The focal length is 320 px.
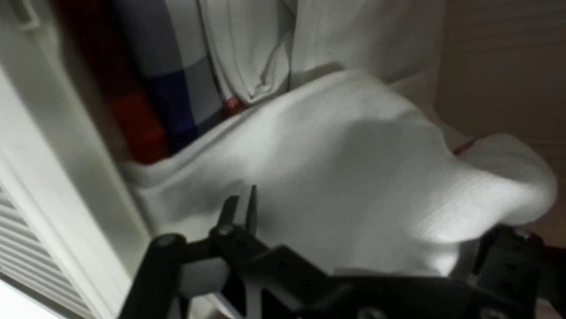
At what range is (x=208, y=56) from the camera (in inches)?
7.18

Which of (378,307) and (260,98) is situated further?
(260,98)

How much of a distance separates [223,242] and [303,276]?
0.112 feet

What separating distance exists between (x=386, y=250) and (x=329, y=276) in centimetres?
6.0

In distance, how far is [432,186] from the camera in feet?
0.446

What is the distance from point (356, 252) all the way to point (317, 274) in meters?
0.062

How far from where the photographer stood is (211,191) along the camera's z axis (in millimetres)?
170

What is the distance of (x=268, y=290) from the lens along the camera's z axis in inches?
3.62

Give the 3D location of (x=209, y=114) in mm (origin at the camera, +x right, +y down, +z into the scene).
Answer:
(-44, -27, 192)

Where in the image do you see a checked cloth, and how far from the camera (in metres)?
(170, 95), 0.170 metres

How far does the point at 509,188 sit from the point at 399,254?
4.8 cm

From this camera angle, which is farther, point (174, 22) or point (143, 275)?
point (174, 22)

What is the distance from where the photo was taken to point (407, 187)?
143 millimetres

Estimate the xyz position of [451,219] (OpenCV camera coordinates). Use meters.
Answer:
(0.066, 0.023, 0.128)

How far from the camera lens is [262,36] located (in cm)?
20.3

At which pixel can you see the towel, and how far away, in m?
(318, 185), 0.164 m

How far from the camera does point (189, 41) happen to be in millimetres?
165

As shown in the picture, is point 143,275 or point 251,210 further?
point 251,210

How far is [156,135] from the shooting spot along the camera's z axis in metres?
0.178
